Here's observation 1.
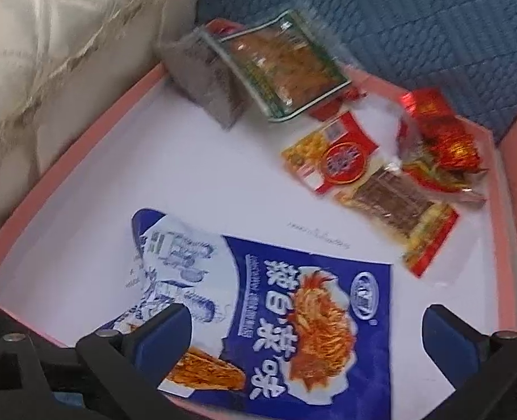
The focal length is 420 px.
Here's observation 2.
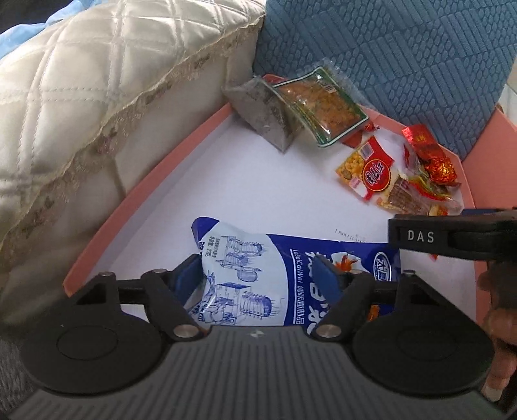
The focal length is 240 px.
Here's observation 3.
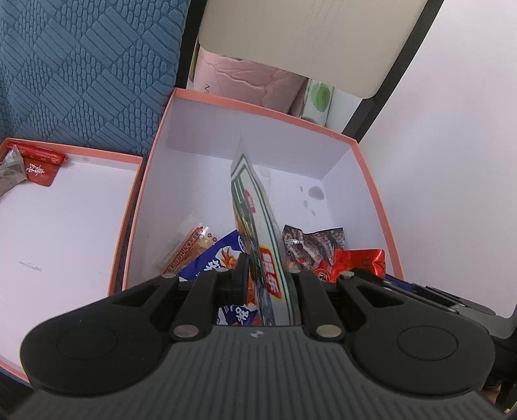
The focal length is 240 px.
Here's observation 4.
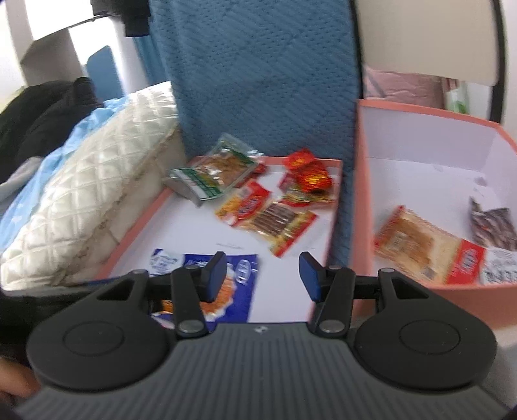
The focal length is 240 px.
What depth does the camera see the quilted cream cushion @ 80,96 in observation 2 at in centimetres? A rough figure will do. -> 9 cm
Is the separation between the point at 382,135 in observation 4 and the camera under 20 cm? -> no
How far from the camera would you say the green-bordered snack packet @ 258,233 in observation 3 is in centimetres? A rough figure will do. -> 12 cm
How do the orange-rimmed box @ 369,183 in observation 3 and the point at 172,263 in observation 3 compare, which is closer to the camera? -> the point at 172,263 in observation 3
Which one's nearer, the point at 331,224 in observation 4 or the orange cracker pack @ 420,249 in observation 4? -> the orange cracker pack @ 420,249 in observation 4
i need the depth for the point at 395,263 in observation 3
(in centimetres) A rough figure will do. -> 25 cm
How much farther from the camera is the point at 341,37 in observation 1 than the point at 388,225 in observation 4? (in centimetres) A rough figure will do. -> 10 cm
